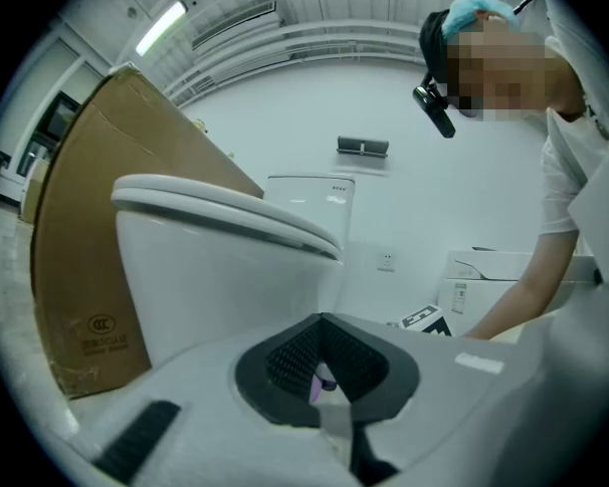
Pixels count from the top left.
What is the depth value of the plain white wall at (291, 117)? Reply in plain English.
97.9cm from the camera.
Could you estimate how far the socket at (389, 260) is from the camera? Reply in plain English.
66.3cm, roughly.
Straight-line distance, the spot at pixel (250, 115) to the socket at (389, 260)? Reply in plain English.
~164.0cm
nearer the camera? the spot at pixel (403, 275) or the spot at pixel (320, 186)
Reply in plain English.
I'd say the spot at pixel (320, 186).
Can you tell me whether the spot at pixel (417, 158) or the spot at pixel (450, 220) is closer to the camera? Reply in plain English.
Should be the spot at pixel (450, 220).
